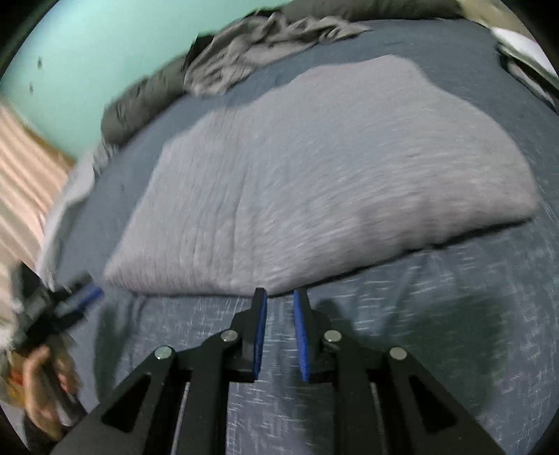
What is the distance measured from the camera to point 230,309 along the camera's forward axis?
17.5cm

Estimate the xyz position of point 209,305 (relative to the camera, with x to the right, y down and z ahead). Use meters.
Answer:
(-0.065, 0.062, 0.187)

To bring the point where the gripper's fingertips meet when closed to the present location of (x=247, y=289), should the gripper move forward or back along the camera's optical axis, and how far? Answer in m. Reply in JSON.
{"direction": "forward", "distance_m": 0.045}

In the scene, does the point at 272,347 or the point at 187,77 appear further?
the point at 187,77

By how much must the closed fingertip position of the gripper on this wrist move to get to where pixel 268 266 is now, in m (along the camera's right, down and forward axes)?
(-0.009, -0.015, 0.039)

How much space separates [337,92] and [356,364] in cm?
30.9

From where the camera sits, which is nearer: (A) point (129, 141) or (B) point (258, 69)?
(B) point (258, 69)

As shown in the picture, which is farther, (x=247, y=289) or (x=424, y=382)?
(x=247, y=289)

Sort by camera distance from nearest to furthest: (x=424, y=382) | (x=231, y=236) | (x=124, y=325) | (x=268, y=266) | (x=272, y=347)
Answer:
(x=424, y=382)
(x=272, y=347)
(x=268, y=266)
(x=231, y=236)
(x=124, y=325)

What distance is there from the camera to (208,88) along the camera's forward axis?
0.524 meters

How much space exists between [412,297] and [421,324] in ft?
0.066

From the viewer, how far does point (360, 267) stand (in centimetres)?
14.7

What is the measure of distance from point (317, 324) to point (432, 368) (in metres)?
0.089

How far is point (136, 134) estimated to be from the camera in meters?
0.793

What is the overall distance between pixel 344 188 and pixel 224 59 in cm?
67.9

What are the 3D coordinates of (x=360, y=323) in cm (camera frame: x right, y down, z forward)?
(5.4, 5.5, 12.5)

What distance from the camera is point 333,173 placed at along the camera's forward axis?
6.61 inches

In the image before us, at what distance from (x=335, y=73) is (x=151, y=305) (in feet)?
1.439

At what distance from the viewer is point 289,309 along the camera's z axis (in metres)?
0.152

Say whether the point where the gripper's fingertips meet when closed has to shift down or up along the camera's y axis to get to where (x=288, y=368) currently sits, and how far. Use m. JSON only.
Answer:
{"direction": "down", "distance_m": 0.054}

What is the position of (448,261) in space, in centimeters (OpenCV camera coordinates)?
(11.9, 1.6, 11.5)

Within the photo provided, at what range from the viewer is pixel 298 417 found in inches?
4.28

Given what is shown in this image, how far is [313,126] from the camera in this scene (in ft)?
0.729

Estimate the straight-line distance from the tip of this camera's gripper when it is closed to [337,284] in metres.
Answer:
0.043

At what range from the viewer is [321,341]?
0.077m

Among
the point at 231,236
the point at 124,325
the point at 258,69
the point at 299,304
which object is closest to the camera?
the point at 299,304

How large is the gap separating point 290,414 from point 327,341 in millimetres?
90
